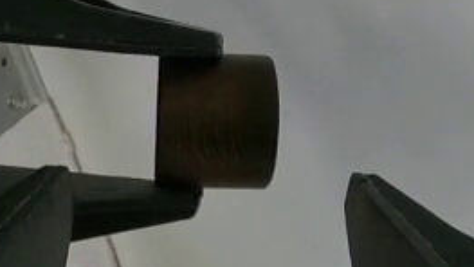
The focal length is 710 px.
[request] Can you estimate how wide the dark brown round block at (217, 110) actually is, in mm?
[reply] 29 mm
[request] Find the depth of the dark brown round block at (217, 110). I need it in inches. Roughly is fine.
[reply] 7 in or so.
